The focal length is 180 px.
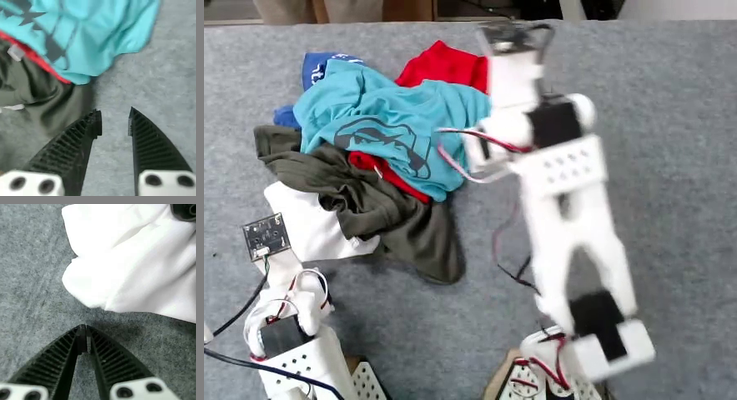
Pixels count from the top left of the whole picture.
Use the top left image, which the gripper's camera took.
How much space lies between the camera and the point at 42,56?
0.205 metres

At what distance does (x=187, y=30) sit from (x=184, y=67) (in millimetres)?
51

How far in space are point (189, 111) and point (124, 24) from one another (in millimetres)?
152

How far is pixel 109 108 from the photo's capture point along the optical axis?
279mm

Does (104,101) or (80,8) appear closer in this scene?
(80,8)

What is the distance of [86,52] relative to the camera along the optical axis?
216 millimetres

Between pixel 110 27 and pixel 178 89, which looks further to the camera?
pixel 178 89

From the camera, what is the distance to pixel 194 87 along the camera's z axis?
25.6 centimetres

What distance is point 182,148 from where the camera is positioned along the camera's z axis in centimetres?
27.0

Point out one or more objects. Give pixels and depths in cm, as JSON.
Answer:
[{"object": "dark printed graphic", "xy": [54, 49], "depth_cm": 20.4}, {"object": "dark olive shirt", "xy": [22, 82], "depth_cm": 23.8}, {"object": "crumpled red shirt", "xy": [26, 50], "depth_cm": 23.0}, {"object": "grey felt-covered table", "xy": [189, 73], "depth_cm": 25.5}]

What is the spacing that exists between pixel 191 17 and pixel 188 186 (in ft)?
0.800

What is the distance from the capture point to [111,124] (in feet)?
0.924

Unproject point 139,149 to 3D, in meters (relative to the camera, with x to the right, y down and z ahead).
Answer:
(0.021, 0.027, 0.095)

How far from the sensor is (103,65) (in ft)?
0.815

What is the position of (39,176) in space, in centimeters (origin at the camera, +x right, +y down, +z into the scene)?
(-2.4, 3.2, 7.8)

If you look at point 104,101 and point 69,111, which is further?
point 104,101

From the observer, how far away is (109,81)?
273 millimetres

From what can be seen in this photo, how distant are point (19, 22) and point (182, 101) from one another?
9.03 inches
